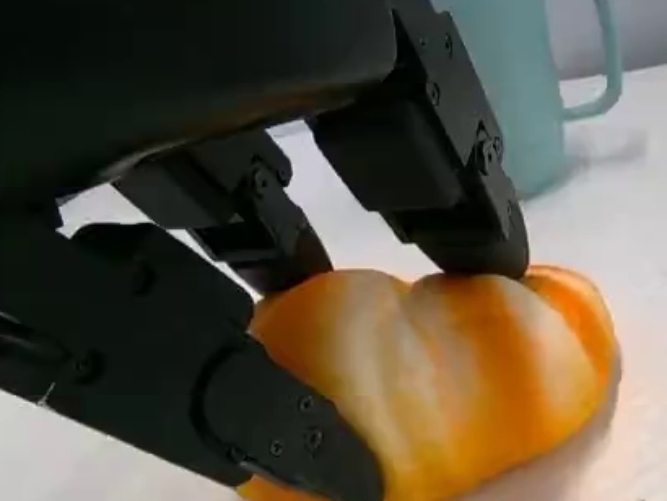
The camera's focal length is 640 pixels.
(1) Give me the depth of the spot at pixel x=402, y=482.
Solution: Roughly 5.2 in.
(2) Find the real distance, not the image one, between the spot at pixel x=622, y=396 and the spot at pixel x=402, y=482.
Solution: Roughly 2.6 in.
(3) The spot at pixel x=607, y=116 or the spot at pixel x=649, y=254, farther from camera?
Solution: The spot at pixel x=607, y=116.
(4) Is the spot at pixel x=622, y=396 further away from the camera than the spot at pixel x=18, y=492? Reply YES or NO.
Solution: NO.
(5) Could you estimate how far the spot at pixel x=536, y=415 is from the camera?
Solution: Roughly 5.5 in.
